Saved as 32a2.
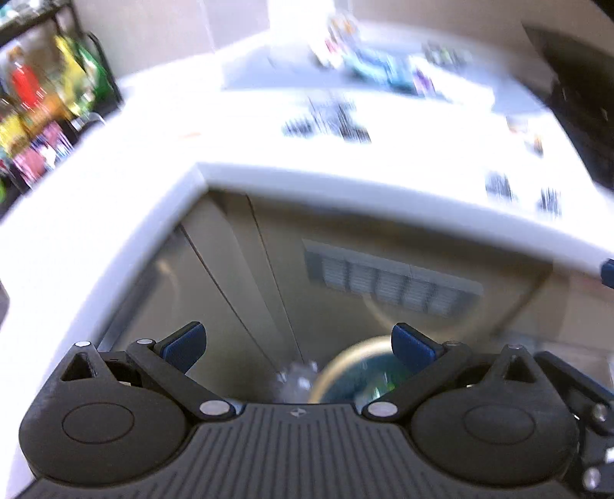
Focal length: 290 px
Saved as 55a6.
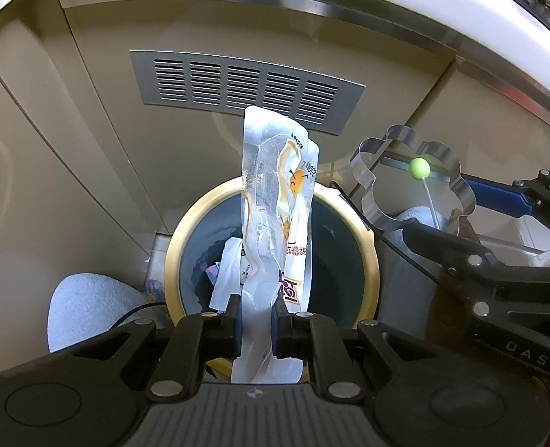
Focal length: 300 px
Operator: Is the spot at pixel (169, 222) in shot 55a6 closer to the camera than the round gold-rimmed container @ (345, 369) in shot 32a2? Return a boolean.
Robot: False
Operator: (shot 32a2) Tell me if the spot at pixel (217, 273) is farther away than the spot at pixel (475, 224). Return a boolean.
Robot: True
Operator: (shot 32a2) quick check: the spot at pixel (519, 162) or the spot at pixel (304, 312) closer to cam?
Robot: spot at pixel (519, 162)
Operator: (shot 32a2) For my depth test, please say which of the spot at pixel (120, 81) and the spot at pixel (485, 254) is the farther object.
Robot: spot at pixel (120, 81)
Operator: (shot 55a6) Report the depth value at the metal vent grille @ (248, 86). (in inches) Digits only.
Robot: 11.4
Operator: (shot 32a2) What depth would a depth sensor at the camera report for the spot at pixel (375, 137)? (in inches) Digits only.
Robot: 9.1
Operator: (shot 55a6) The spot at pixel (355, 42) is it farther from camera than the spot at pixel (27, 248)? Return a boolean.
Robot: False
